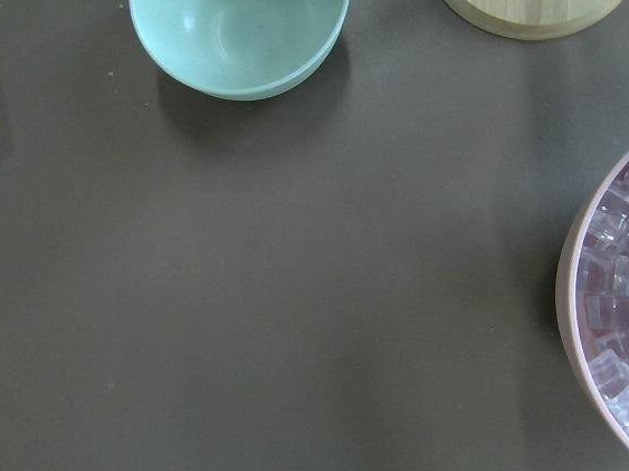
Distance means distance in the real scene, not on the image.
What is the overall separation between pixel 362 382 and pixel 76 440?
19.8 centimetres

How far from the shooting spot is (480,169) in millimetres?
341

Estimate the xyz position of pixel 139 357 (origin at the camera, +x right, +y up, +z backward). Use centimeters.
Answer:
(-11.9, -8.3, -35.3)

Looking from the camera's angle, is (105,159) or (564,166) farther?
(105,159)

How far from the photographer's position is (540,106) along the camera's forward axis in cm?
34.1

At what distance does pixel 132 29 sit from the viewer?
377 mm

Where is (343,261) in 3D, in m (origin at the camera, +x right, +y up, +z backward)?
(0.019, -0.018, -0.345)

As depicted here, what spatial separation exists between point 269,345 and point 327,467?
8.7 centimetres

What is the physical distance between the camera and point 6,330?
365 millimetres

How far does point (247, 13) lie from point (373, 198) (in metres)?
0.153

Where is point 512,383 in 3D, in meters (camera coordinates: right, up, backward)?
(0.126, -0.095, -0.325)

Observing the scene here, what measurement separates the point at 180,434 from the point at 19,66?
28.9 centimetres

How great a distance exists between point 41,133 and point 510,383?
1.199ft

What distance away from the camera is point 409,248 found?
0.341 meters

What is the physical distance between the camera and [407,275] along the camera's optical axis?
0.339 meters

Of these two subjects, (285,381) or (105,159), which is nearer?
(285,381)

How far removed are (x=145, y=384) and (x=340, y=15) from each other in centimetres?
26.7

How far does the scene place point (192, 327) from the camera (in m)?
0.351

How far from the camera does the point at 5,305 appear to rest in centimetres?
36.7

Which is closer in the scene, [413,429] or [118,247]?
[413,429]

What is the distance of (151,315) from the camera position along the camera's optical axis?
1.164 feet
